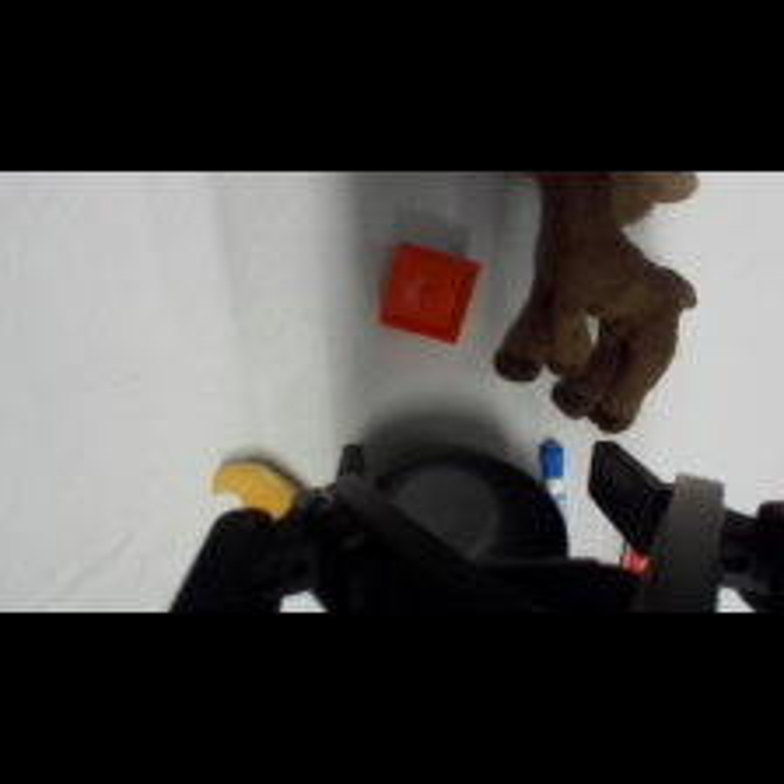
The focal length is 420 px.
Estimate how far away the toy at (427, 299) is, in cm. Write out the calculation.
Physical size ≈ 5.5 cm
Opposite edges: (417, 335), (440, 254)
Apparent size = √((440 − 417)² + (335 − 254)²) = 84 px
Depth = focal length × physical size ÷ apparent size = 420 × 5.5 ÷ 84 = 27.5 cm
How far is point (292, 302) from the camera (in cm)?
33.3
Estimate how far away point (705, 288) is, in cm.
33.4
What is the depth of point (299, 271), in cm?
32.8
